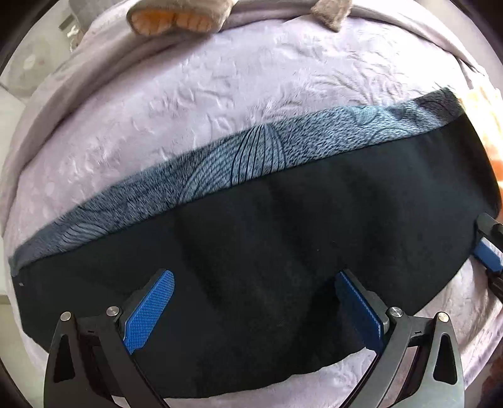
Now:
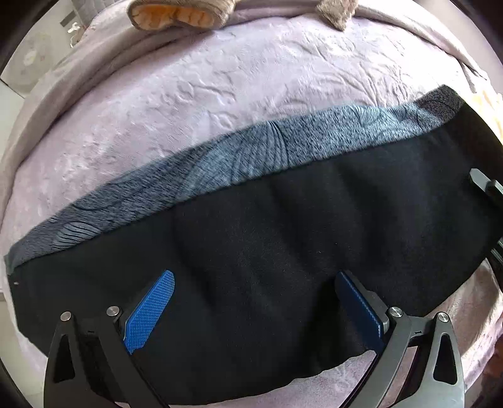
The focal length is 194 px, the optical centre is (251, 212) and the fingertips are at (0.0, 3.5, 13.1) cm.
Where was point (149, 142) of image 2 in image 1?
[152, 146]
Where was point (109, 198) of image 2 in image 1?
[115, 199]
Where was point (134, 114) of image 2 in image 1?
[136, 119]
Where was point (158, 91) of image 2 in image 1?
[159, 96]
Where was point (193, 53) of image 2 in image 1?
[192, 58]
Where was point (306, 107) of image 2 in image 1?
[302, 109]
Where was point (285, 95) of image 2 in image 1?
[281, 97]
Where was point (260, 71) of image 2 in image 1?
[257, 75]
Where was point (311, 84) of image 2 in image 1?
[307, 86]
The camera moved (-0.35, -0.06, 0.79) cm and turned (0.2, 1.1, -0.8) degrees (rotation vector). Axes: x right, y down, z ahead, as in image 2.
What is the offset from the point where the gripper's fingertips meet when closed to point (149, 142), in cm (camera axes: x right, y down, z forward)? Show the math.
Same point in image 1: (152, 146)
Lens distortion: too large to triangulate
Depth ~ 14.7 cm
Right of the camera ~ -9.1 cm
Down from the camera ~ -6.2 cm
From the fingertips = (right, down, depth) - fingertips = (-9.1, -6.2, 14.7) - (0.0, 3.5, 13.1) = (-9.1, -9.7, 1.6) cm
Is that point where the fingertips would close? no
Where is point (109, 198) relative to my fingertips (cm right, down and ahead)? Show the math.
Same point in image 1: (115, 199)
Lens distortion: too large to triangulate
Depth ~ 14.8 cm
Right of the camera ~ -13.6 cm
Down from the camera ~ -1.4 cm
From the fingertips = (right, down, depth) - fingertips = (-13.6, -1.4, 14.8) - (0.0, 3.5, 13.1) = (-13.6, -4.9, 1.7) cm
Is that point where the fingertips would close? no
